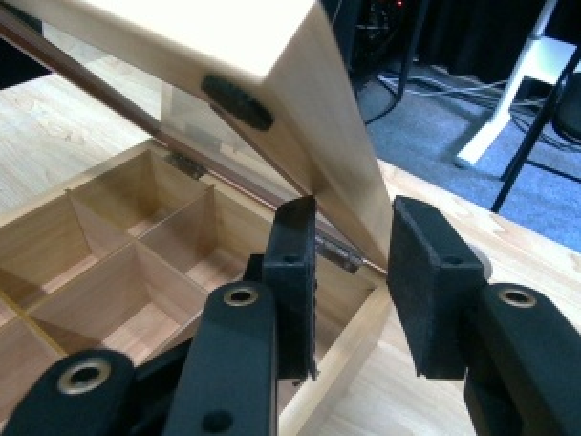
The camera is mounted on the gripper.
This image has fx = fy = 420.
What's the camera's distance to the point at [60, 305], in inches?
9.4
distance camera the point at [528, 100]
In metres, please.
1.764
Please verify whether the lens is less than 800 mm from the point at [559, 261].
Yes.
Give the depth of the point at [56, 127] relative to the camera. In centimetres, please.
46.9
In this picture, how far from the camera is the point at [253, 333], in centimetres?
6.1
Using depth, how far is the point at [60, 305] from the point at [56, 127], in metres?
0.302
